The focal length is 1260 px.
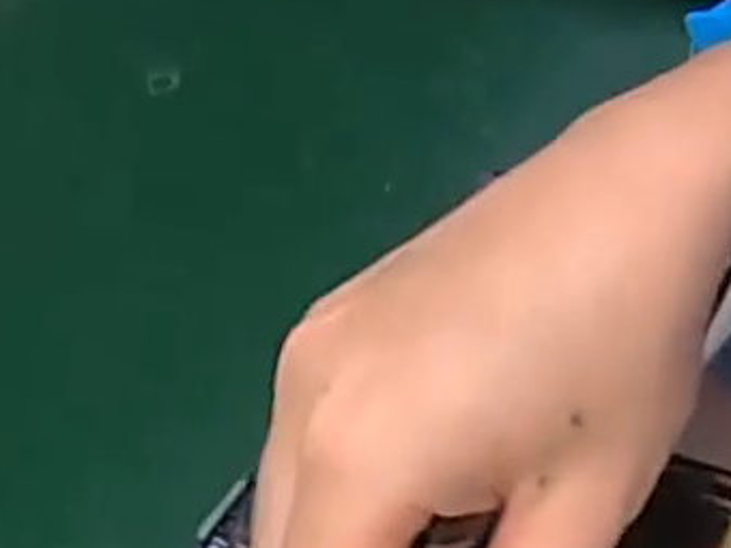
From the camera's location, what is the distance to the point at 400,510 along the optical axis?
180 mm

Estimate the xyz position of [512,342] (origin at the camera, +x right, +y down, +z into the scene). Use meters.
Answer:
(0.021, 0.010, 0.181)

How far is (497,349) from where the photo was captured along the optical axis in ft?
0.592

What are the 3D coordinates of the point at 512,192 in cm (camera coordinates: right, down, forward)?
(2.4, -1.3, 20.4)

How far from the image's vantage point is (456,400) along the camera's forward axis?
179mm

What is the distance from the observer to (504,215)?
198mm

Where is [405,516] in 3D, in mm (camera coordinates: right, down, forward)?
(6, 34, 181)

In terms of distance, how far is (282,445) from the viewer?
19.5 cm

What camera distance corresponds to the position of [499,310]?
18.3cm

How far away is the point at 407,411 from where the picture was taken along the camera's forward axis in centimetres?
17.8

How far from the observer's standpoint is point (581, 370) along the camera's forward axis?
181mm

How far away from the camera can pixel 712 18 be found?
239mm
